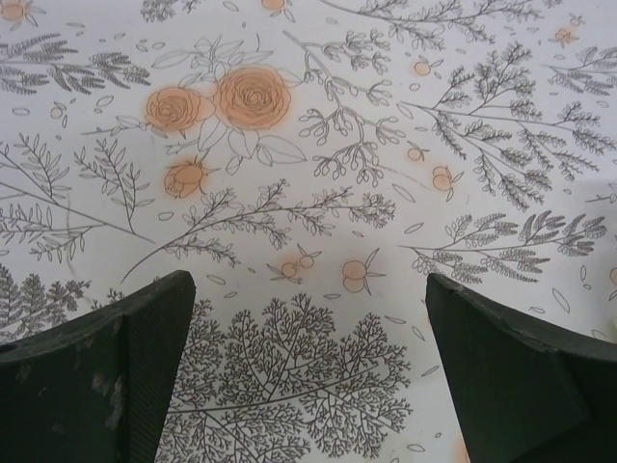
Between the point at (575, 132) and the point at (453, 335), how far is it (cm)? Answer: 16.5
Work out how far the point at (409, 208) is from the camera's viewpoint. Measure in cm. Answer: 18.9
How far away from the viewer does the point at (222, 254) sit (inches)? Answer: 6.9
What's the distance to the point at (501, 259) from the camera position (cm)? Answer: 18.5
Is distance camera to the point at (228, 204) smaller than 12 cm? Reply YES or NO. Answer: NO
